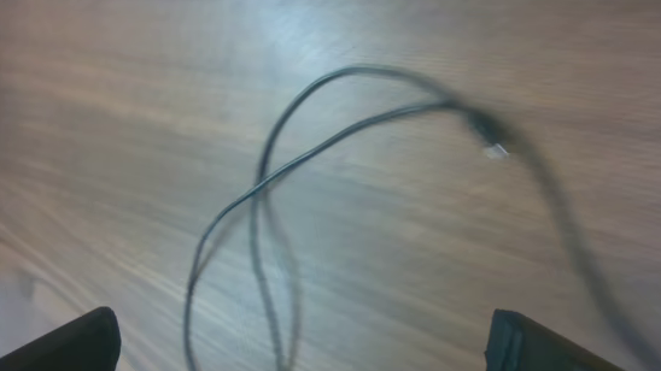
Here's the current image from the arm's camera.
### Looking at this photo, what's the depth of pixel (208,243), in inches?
Approximately 12.4 inches.

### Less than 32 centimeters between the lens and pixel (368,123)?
Yes.

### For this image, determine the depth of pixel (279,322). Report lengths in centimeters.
The camera is 29.1 centimeters from pixel (279,322).

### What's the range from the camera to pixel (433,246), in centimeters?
It's about 23.0 centimeters away.

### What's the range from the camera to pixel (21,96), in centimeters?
The depth is 43.1 centimeters.

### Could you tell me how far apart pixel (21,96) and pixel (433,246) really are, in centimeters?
It comes to 48.4 centimeters.

